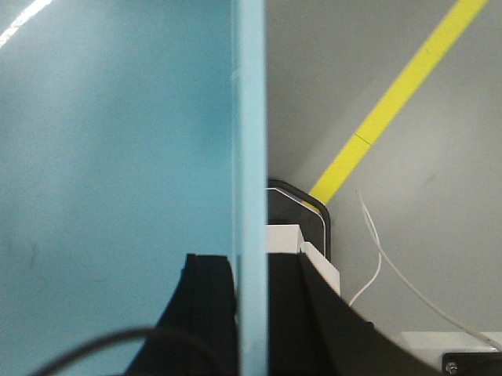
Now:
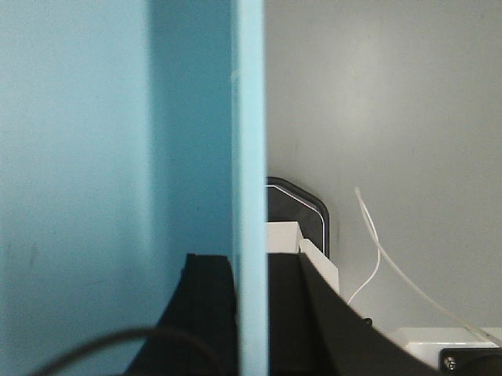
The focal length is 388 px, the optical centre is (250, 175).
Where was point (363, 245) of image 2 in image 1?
[364, 249]
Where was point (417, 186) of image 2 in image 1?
[419, 190]
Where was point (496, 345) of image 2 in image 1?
[497, 349]
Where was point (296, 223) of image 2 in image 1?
[297, 226]
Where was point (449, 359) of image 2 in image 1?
[451, 364]
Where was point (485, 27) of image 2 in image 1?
[487, 33]
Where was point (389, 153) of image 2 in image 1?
[391, 157]
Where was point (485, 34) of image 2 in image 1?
[488, 40]
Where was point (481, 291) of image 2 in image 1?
[482, 297]
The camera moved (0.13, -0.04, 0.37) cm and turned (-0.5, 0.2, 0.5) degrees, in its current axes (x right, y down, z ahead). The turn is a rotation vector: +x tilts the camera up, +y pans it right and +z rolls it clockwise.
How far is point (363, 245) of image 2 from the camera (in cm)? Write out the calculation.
In image 1: (364, 249)
Lens distortion: small
Without the rotation = (364, 249) rotated by (0.5, -0.2, -0.5) degrees = (363, 244)
Parallax in y = 244 - 245 = -1 px, too small to triangulate
Depth by eye ≈ 101.2 cm
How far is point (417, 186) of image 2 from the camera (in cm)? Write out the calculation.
In image 1: (419, 190)
Lens distortion: small
Without the rotation = (419, 190) rotated by (0.5, -0.2, -0.5) degrees = (417, 185)
Parallax in y = 185 - 186 = -1 px, too small to triangulate
Depth by eye ≈ 97.2 cm
